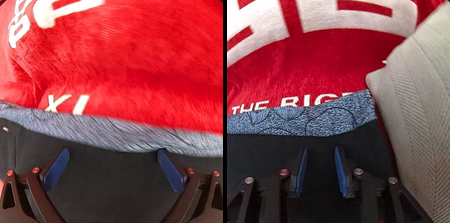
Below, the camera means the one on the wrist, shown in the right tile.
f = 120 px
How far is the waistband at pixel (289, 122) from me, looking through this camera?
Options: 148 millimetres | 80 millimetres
148 millimetres
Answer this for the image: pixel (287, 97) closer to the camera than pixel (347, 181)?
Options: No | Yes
No
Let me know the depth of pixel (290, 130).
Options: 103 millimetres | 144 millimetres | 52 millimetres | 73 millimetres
144 millimetres
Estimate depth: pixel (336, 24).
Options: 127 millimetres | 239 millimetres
127 millimetres
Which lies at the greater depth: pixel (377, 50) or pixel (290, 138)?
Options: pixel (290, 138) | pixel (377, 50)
pixel (377, 50)
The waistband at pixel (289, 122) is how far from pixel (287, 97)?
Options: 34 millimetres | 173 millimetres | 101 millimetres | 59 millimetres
59 millimetres
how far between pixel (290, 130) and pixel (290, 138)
10 millimetres
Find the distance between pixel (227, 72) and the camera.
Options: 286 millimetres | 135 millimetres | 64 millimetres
135 millimetres
